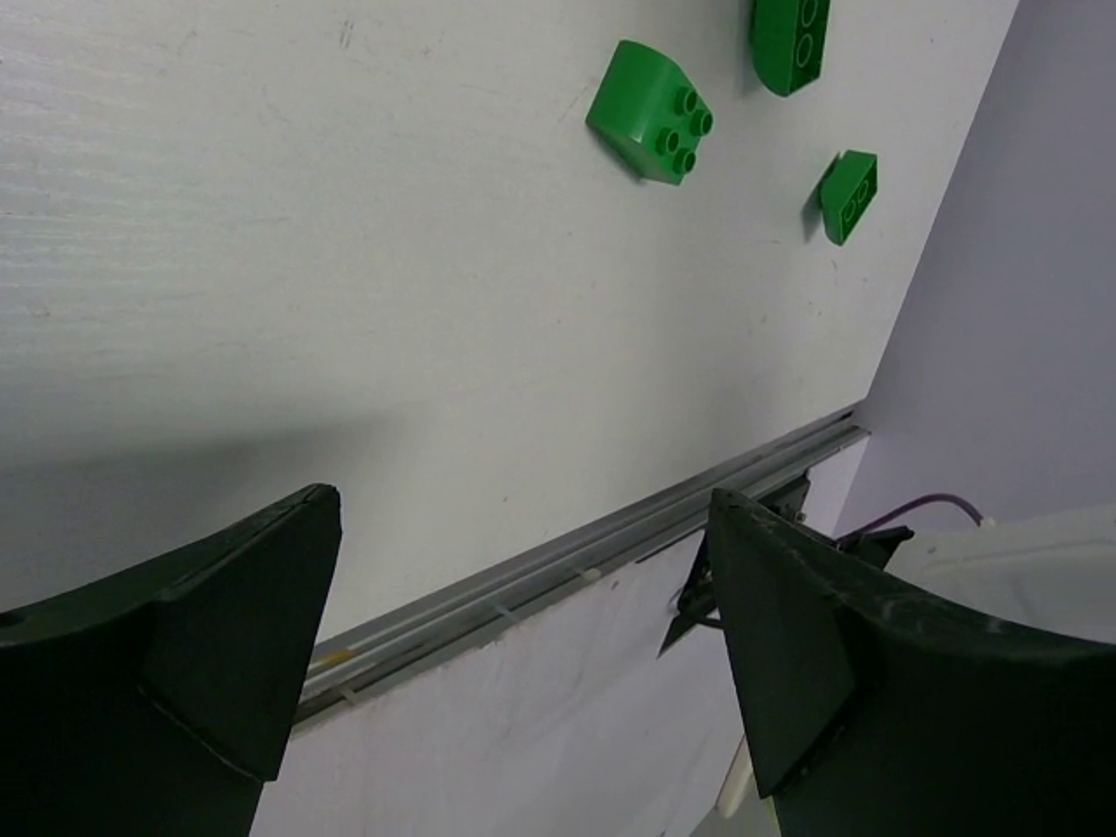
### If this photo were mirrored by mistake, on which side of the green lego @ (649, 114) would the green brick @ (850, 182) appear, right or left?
left

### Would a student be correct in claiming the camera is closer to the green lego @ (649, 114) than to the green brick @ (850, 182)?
yes

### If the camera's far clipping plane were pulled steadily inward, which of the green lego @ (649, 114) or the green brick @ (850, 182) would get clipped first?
the green brick

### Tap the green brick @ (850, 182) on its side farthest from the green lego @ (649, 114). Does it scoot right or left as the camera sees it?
left

